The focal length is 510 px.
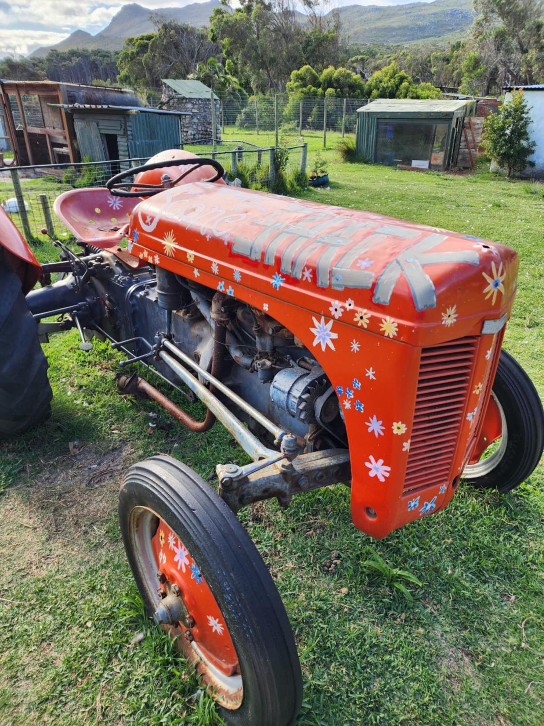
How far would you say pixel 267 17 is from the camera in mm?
42594

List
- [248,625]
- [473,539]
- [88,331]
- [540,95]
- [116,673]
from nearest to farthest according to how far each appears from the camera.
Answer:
[248,625] < [116,673] < [473,539] < [88,331] < [540,95]

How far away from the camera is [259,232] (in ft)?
5.77

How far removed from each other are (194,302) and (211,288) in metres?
0.34

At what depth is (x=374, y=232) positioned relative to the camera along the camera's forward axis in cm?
157

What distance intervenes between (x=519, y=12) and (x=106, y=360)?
155ft

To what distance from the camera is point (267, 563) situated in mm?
2217

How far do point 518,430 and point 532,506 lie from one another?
466 mm

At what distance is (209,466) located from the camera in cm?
271

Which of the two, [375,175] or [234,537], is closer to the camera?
[234,537]

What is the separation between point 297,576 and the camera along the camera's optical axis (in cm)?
216

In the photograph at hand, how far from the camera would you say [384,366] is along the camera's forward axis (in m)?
1.39

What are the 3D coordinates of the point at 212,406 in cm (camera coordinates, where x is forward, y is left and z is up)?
(207, 24, -18)

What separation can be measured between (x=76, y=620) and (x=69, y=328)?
1836 millimetres

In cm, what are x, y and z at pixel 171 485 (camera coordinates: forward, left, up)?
(157, 31, -38)

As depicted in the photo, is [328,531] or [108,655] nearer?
[108,655]

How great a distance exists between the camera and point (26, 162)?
46.3 ft

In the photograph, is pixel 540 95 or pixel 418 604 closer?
pixel 418 604

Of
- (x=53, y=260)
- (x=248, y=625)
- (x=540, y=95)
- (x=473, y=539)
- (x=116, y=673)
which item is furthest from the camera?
(x=540, y=95)

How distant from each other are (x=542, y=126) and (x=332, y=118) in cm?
914

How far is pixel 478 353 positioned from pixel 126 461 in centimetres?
201

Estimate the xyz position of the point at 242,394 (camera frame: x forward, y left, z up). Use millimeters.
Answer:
(2293, 133, -143)

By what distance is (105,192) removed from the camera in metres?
3.66
